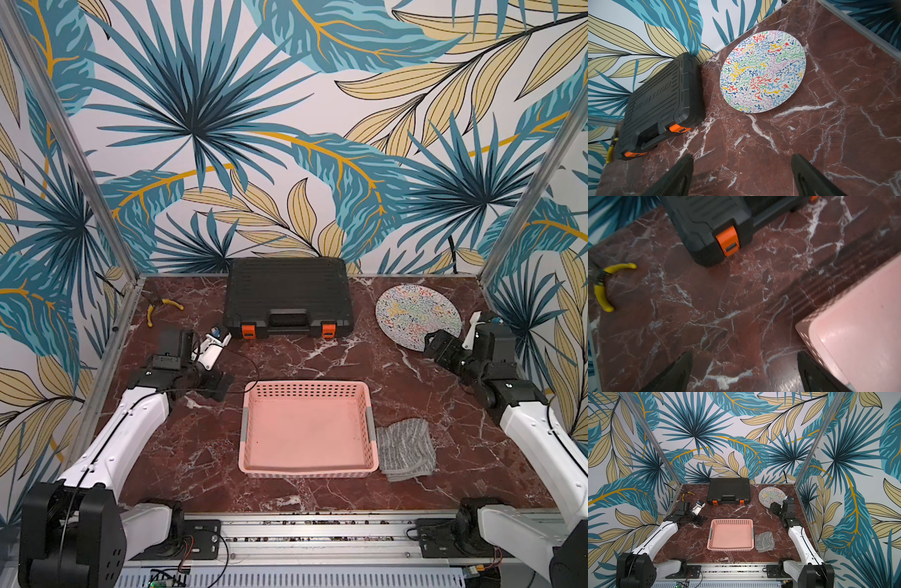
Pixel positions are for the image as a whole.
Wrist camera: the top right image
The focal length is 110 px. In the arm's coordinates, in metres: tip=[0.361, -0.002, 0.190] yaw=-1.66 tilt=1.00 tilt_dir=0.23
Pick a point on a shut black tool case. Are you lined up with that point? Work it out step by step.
Shut black tool case: at (660, 105)
Where the gripper would land if lowered vertically: (777, 157)
Gap right in the image ≈ -0.347 m
Gap up in the image ≈ 0.140 m
Image right, in the arm's axes = (cos(yaw), sin(yaw)) = (cos(-1.66), sin(-1.66)) = (-0.089, -0.996)
Image up, in the arm's axes = (-sin(yaw), cos(yaw)) = (0.996, -0.089)
Move = gap right × image right + gap up × image up = -0.347 × (-0.089, -0.996) + 0.140 × (0.996, -0.089) = (0.170, 0.333) m
New position = tip + move = (0.361, -0.002) + (0.170, 0.333) = (0.531, 0.331) m
Length of the move = √(0.170² + 0.333²) = 0.374 m
Lined up (within 0.02 m)? 0.374 ≥ 0.02, so no
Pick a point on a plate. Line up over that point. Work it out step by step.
Plate: at (762, 71)
Where the gripper would land if lowered vertically: (777, 157)
Gap right in the image ≈ -0.013 m
Gap up in the image ≈ 0.211 m
Image right, in the arm's axes = (cos(yaw), sin(yaw)) = (cos(-1.66), sin(-1.66)) = (-0.089, -0.996)
Image up, in the arm's axes = (-sin(yaw), cos(yaw)) = (0.996, -0.089)
Move = gap right × image right + gap up × image up = -0.013 × (-0.089, -0.996) + 0.211 × (0.996, -0.089) = (0.211, -0.006) m
New position = tip + move = (0.361, -0.002) + (0.211, -0.006) = (0.572, -0.008) m
Length of the move = √(0.211² + (-0.006)²) = 0.211 m
Lined up to begin with (within 0.02 m)? 0.211 ≥ 0.02, so no
